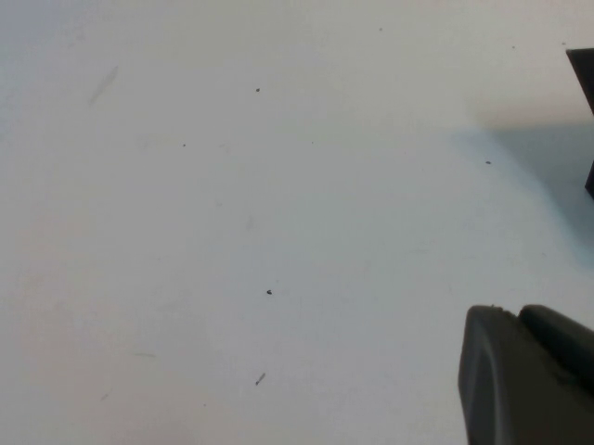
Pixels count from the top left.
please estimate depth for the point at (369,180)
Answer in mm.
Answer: 324 mm
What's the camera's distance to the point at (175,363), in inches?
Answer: 9.9 in
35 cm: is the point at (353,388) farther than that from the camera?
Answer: no
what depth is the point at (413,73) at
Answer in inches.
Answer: 15.7 in
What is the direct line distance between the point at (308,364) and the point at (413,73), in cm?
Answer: 24.5 cm
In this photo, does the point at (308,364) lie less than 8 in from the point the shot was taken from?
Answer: no
